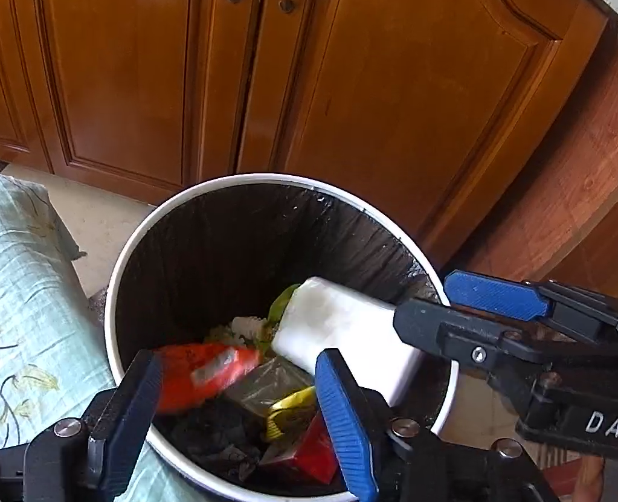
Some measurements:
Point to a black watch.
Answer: black watch not visible
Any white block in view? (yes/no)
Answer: yes
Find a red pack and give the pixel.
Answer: (311,450)
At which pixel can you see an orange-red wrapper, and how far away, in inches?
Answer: (202,371), 8.0 in
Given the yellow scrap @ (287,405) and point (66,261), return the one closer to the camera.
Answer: the yellow scrap @ (287,405)
